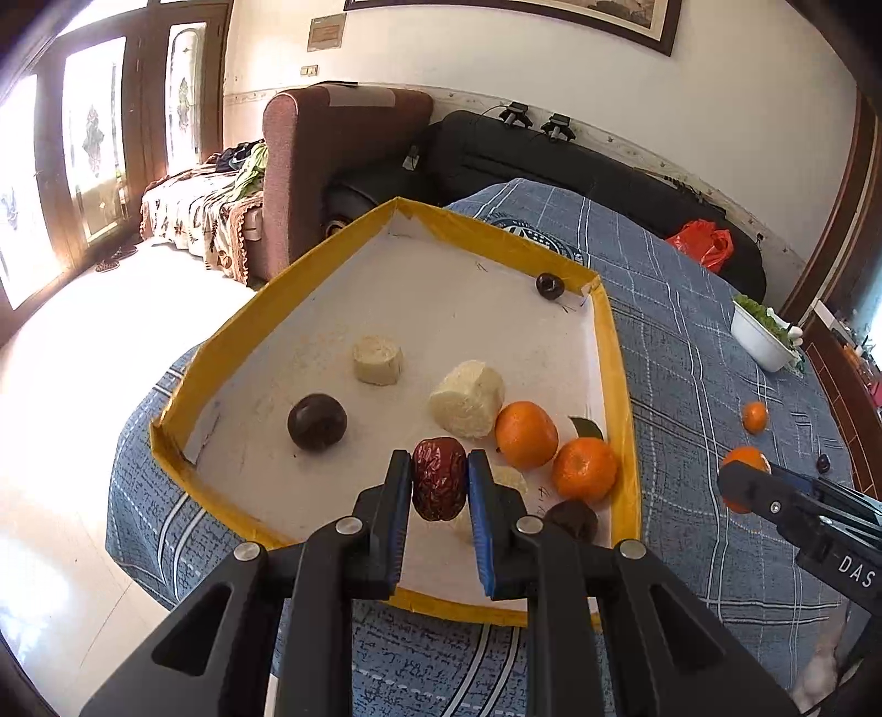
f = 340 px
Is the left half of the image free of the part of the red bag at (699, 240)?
Yes
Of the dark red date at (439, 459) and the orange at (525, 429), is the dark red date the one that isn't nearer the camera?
No
